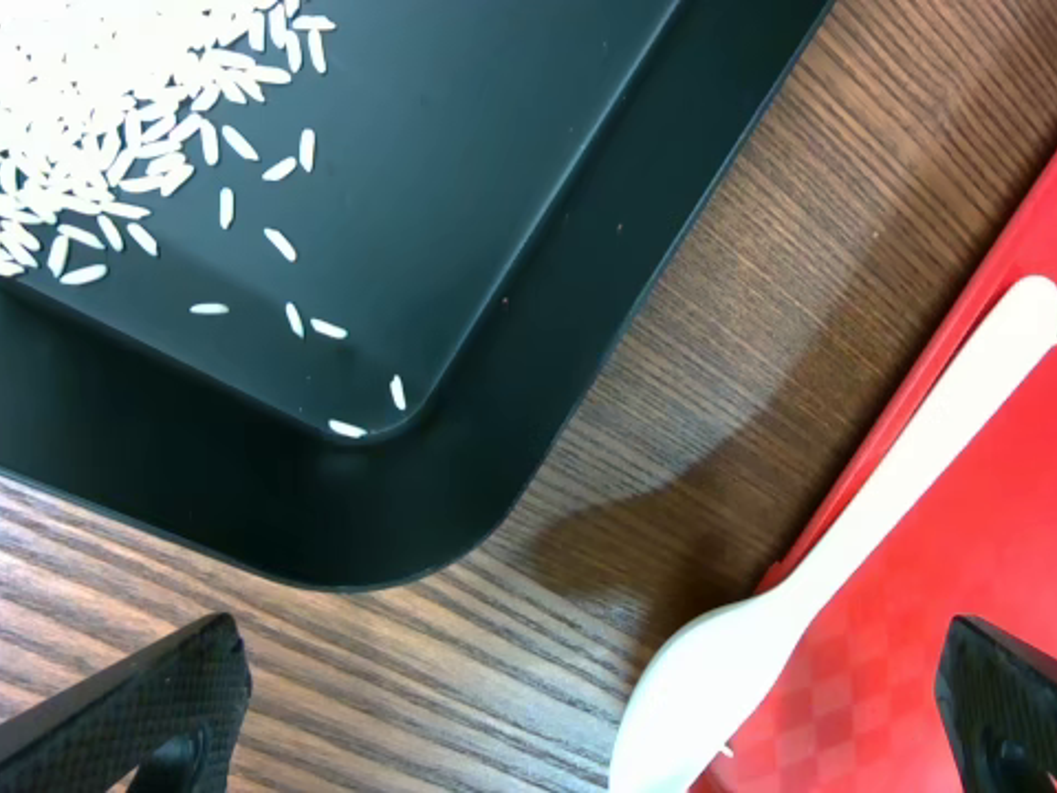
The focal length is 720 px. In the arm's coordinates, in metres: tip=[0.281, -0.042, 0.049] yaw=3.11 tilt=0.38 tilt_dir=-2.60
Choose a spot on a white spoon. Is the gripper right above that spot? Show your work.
White spoon: pixel (707, 681)
Spot straight below the gripper: (501, 487)
Error right in the picture: about 0.045 m
Error up in the picture: about -0.049 m
Picture right, in the arm's axes = (cos(yaw), sin(yaw)) = (cos(3.11), sin(3.11)) = (-1.000, 0.032)
Picture up, in the arm's axes = (-sin(yaw), cos(yaw)) = (-0.032, -1.000)
Move = error right * picture right + error up * picture up = 0.045 * (-1.000, 0.032) + (-0.049) * (-0.032, -1.000) = (-0.043, 0.050) m
New position = tip + move = (0.281, -0.042) + (-0.043, 0.050) = (0.238, 0.008) m
Length of the move = sqrt((-0.043)^2 + 0.050^2) = 0.066 m
Lined up (within 0.02 m)? 0.066 >= 0.02, so no
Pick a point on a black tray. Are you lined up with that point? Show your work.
Black tray: pixel (36, 388)
Spot straight below the gripper: (501, 487)
Error right in the picture: about -0.071 m
Error up in the picture: about 0.033 m
Picture right, in the arm's axes = (cos(yaw), sin(yaw)) = (cos(3.11), sin(3.11)) = (-1.000, 0.032)
Picture up, in the arm's axes = (-sin(yaw), cos(yaw)) = (-0.032, -1.000)
Move = error right * picture right + error up * picture up = -0.071 * (-1.000, 0.032) + 0.033 * (-0.032, -1.000) = (0.070, -0.035) m
New position = tip + move = (0.281, -0.042) + (0.070, -0.035) = (0.351, -0.077) m
Length of the move = sqrt(0.070^2 + (-0.035)^2) = 0.078 m
Lined up (within 0.02 m)? 0.078 >= 0.02, so no
